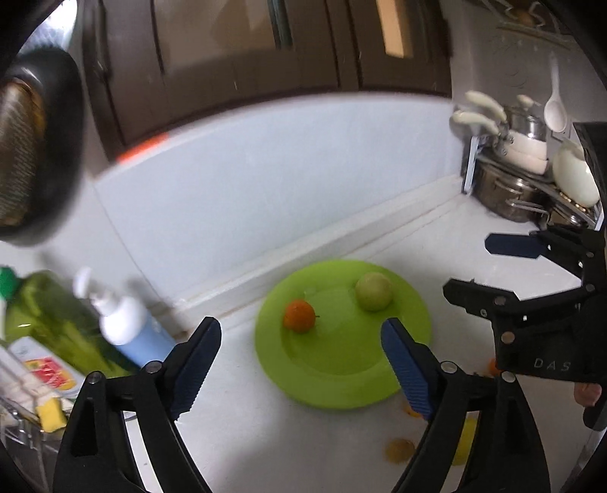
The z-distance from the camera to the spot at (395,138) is 12.9 in.
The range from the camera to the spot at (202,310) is 11.9 in.
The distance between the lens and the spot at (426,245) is 14.9 in.
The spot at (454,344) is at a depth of 9.2 in.
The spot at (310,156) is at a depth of 10.9 in.
